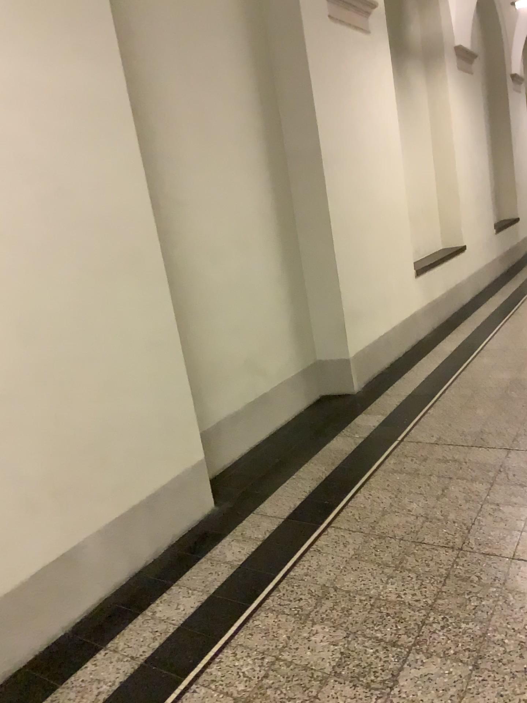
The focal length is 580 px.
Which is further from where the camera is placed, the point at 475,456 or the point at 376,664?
the point at 475,456

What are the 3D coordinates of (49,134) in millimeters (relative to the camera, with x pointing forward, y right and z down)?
(2314, -843, -829)

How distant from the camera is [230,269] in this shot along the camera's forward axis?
3.75 metres

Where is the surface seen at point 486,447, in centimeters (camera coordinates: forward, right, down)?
(324, 124, 58)

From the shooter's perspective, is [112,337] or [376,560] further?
[112,337]

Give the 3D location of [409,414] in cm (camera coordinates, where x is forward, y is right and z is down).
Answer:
(397, 100, 48)

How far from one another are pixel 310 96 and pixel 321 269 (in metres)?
1.23

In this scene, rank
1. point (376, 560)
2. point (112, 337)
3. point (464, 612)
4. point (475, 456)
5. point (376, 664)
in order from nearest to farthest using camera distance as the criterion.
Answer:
1. point (376, 664)
2. point (464, 612)
3. point (376, 560)
4. point (112, 337)
5. point (475, 456)

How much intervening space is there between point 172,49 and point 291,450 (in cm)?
247

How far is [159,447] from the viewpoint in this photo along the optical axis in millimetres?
2818

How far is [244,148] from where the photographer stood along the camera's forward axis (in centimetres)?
392

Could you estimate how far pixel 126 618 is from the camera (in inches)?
92.0

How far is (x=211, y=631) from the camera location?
7.07 feet

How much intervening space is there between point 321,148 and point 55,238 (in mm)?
2499

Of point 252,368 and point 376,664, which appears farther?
point 252,368

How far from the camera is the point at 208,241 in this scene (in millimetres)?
3568

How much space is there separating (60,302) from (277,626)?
149cm

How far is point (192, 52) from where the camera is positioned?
3.45 metres

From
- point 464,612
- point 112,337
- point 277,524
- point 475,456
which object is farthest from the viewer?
point 475,456

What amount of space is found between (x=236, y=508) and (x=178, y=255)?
1435 mm

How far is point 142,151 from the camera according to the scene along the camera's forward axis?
312 centimetres

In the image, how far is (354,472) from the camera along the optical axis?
3271 mm

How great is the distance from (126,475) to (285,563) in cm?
80
